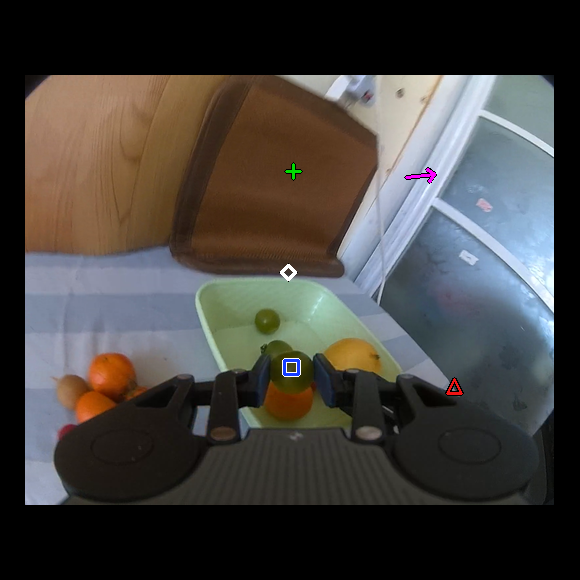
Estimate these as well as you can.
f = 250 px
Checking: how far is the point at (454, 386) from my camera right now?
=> 43.1 centimetres
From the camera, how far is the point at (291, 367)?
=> 13.6 centimetres
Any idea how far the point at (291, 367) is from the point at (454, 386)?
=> 47.9 centimetres
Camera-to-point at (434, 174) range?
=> 41.6 centimetres
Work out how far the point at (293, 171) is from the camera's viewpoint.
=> 36.1 centimetres
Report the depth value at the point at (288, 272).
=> 42.7 centimetres
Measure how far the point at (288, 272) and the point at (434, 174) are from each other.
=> 38.5 centimetres
